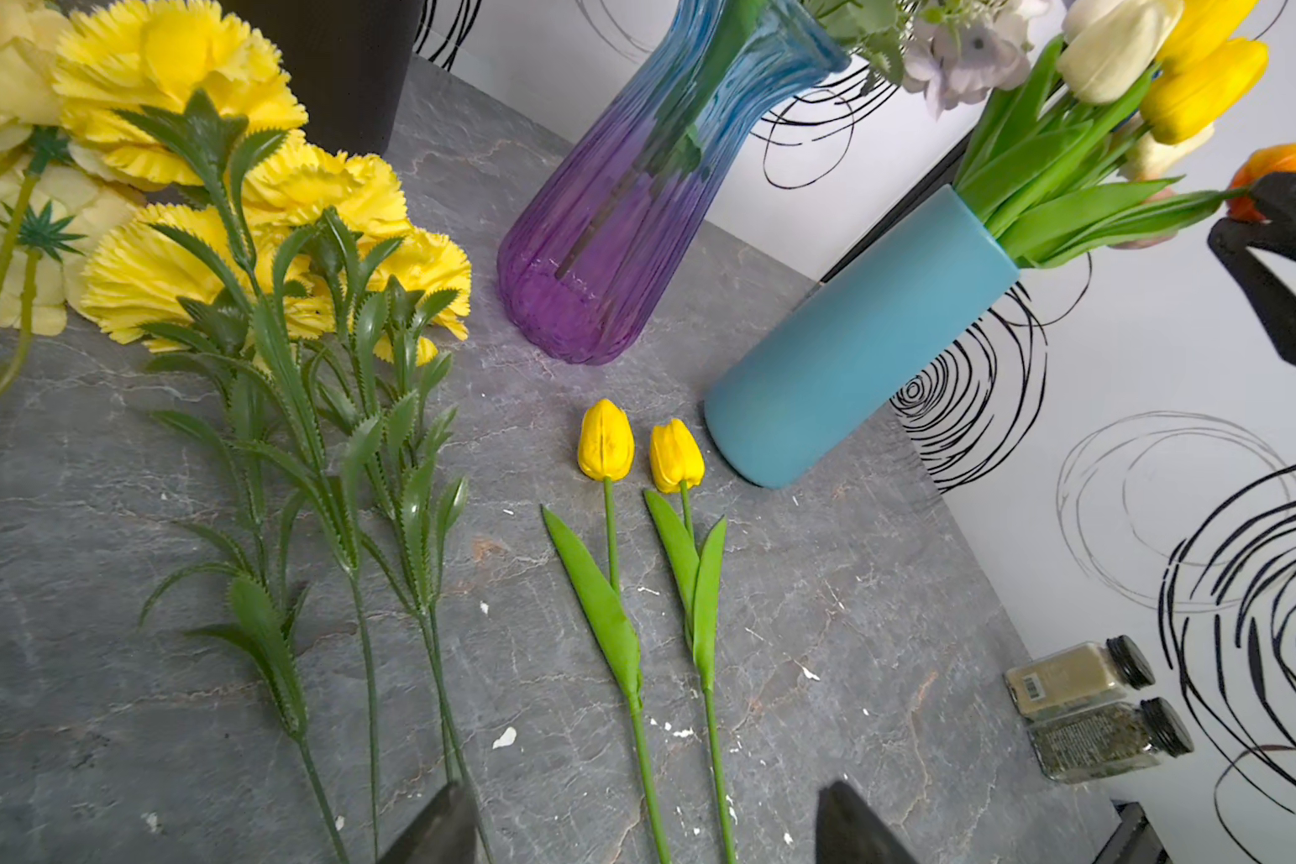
Operator: Could you tell me whether the blue vase @ (869, 329) would fit into a gap 100 mm wide? Yes or no?
Robot: Yes.
Operator: Which of the green stem @ (646, 770) or the blue vase @ (869, 329) is the shorter distance from the camera?
Robot: green stem
Operator: The purple vase @ (595, 245) is how far from the camera, in millimeters?
Robot: 331
